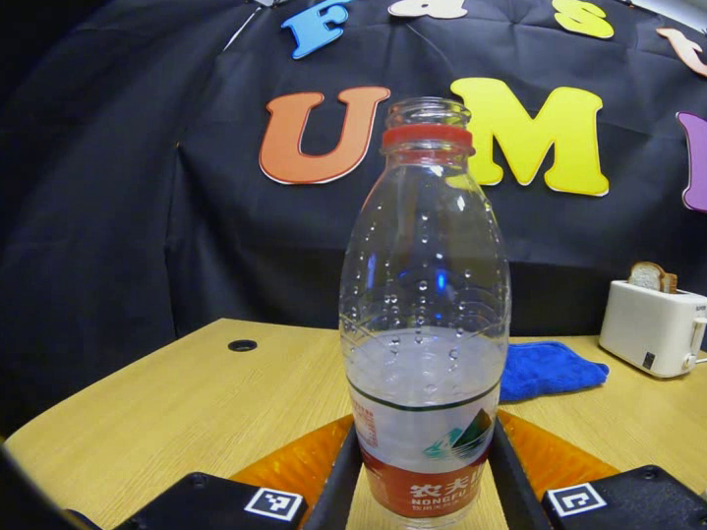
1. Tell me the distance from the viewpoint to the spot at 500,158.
approx. 541 millimeters
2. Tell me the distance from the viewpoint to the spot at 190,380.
approx. 373 millimeters
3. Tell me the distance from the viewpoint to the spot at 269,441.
approx. 251 millimeters
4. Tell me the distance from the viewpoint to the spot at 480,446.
approx. 92 millimeters
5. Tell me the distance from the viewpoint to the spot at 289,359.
approx. 466 millimeters
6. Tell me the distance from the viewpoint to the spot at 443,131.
approx. 90 millimeters
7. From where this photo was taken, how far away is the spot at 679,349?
approx. 261 millimeters
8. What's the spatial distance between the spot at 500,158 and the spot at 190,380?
approx. 684 millimeters
